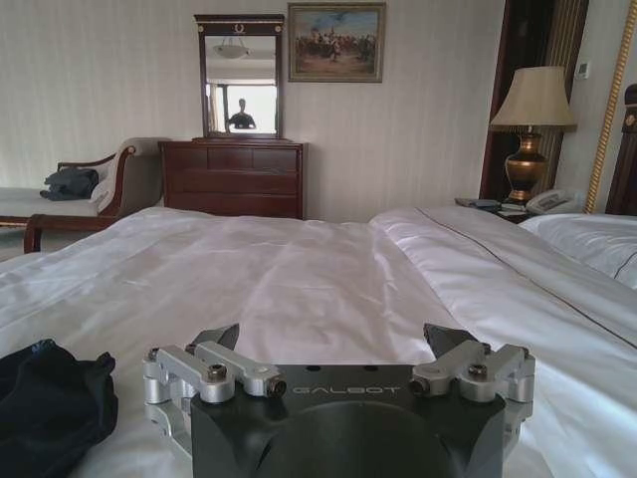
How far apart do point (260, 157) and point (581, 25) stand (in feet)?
7.072

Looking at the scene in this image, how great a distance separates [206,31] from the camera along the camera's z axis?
3207 millimetres

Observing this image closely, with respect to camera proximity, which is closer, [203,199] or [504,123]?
[504,123]

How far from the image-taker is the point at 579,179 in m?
2.027

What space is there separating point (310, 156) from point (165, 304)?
2856 mm

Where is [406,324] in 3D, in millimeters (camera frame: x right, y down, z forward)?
(178, 159, 755)

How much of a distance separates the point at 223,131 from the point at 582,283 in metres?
3.195

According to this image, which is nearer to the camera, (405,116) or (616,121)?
(616,121)

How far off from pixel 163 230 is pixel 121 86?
275.1 centimetres

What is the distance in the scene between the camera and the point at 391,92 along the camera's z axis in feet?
10.848

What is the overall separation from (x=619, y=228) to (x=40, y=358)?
1.624 m

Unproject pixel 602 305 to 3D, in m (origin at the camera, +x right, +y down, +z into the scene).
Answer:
(0.472, 0.104, 0.633)

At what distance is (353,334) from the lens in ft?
2.339

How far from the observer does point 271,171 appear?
307.9 centimetres

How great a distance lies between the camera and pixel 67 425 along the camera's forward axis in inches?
16.60

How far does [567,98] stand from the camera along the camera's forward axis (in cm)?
215.6

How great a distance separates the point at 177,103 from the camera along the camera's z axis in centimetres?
343.7

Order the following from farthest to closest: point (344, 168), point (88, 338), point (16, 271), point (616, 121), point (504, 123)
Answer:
point (344, 168) → point (504, 123) → point (616, 121) → point (16, 271) → point (88, 338)

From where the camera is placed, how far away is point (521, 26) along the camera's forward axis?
2.973 meters

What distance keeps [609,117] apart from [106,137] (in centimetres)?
375.2

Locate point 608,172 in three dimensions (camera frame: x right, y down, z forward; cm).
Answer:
(137.8, -32.5, 181.1)

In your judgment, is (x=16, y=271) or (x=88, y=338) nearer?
(x=88, y=338)

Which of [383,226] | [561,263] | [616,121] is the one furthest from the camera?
[616,121]
